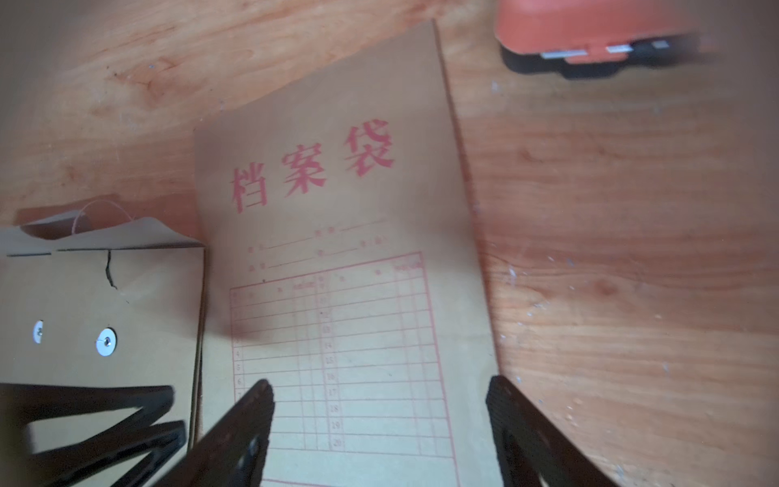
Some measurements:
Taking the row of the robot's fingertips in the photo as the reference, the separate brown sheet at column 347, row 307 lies above it.
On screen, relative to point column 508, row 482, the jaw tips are higher.
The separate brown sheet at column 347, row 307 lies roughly 10.7 centimetres from the fingertips.
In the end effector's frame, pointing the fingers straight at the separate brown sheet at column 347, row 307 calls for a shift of 2.6 centimetres left and 4.4 centimetres down.
